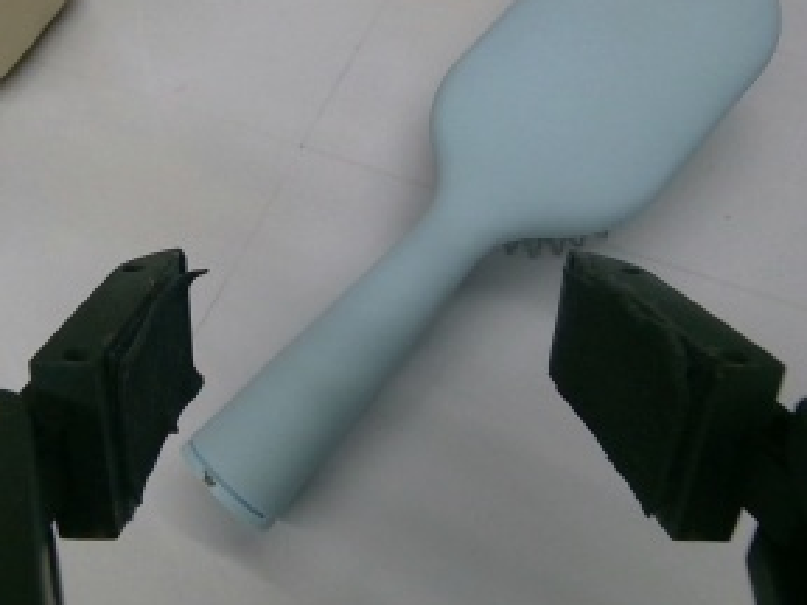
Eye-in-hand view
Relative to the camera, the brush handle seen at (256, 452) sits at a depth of fifteen centimetres.
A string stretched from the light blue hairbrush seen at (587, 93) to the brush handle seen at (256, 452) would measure thirteen centimetres.
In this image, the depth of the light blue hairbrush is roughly seventeen centimetres.
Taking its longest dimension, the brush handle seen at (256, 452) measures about nine centimetres.
